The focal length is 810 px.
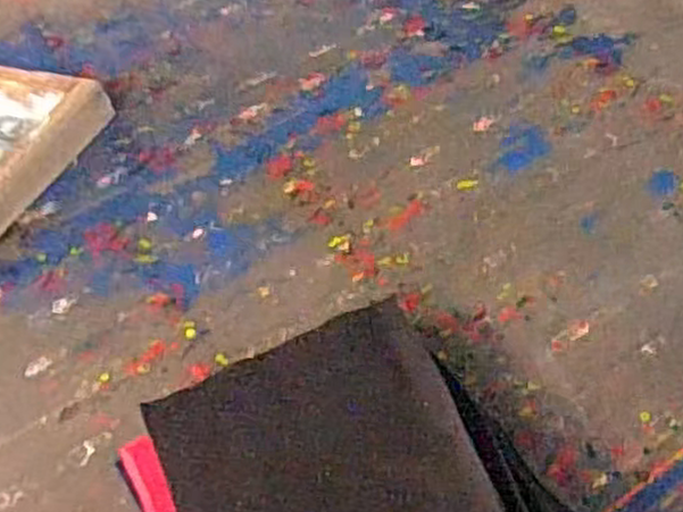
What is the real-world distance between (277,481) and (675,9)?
0.680m

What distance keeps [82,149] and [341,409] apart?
0.447 meters

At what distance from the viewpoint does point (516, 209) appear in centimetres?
71.5

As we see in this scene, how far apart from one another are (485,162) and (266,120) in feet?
0.788

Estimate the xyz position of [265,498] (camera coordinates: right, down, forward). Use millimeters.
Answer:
(-48, 158, 536)

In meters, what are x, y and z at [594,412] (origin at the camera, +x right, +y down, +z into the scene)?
(0.186, 0.115, 0.570)

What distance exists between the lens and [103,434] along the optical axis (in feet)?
2.092

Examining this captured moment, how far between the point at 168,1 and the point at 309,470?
2.284 ft

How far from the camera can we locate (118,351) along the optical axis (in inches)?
27.11

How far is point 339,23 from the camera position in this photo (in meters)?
0.950

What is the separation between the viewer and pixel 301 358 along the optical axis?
597 millimetres

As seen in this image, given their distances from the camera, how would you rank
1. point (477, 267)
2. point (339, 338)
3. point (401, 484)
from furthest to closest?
1. point (477, 267)
2. point (339, 338)
3. point (401, 484)

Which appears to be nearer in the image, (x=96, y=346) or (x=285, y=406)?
(x=285, y=406)

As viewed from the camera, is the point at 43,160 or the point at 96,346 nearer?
the point at 96,346

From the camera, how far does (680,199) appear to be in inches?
26.86

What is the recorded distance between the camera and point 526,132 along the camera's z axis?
783 mm

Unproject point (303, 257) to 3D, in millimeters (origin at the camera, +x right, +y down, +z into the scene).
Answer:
(-31, 1, 719)

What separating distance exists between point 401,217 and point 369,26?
1.003ft

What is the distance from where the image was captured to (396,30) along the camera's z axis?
0.923m

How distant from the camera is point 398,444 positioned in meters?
0.541

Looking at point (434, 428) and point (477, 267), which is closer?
point (434, 428)

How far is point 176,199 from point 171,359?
0.186 m

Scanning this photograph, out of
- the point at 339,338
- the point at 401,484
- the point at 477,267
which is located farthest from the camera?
the point at 477,267
